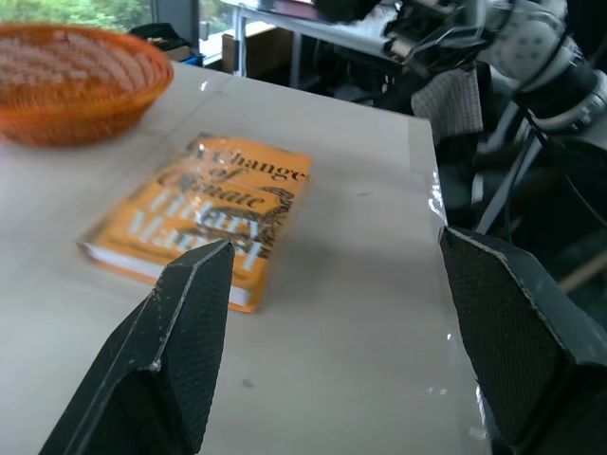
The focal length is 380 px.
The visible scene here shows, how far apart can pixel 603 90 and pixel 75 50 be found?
2.046ft

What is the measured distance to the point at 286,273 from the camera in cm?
33.5

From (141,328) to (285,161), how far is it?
376 mm

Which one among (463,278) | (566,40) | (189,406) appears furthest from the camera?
(566,40)

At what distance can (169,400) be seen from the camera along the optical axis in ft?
0.200

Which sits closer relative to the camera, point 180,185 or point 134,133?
point 180,185

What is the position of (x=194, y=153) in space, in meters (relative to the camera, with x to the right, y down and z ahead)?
(-0.119, -0.083, 0.408)

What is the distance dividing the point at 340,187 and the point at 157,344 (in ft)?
1.352

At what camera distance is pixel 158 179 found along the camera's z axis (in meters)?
0.358

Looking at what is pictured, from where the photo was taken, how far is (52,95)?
49.0cm

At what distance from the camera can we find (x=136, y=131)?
0.471 metres

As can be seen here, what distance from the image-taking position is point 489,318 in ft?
0.247

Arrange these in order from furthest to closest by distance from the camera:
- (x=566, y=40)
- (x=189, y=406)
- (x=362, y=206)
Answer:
(x=362, y=206), (x=566, y=40), (x=189, y=406)

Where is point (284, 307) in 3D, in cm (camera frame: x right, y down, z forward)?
(-1.6, 6.4, 30.6)

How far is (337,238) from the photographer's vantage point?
38.6 centimetres

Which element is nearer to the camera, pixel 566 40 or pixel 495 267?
pixel 495 267

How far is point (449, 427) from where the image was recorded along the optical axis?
0.255m

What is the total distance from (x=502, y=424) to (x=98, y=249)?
291 mm

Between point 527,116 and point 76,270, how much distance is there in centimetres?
41.2

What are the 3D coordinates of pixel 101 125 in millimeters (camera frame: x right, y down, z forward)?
(-232, -119, 426)

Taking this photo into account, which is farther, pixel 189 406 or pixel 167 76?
pixel 167 76

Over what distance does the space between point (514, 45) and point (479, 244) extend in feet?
0.961

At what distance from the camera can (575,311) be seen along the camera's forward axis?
6.2 centimetres
